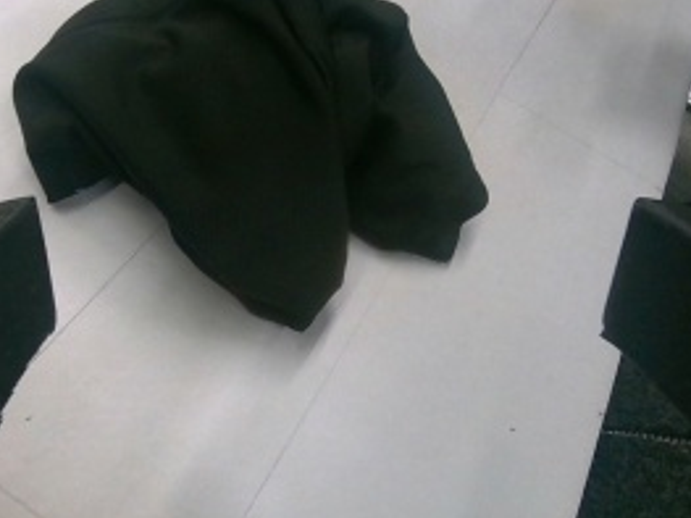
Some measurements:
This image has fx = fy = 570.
The camera depth at pixel (560, 479) is 23 centimeters.
The estimated depth of pixel (14, 351) from the camera is 7 centimeters.
In the comparison between pixel (595, 48) and pixel (398, 280), the closer to the camera is pixel (398, 280).
Between pixel (500, 356) and pixel (172, 32), the one that comes first in depth is pixel (172, 32).
Seen from the camera, pixel (363, 322) lies at a depth of 24 centimeters.
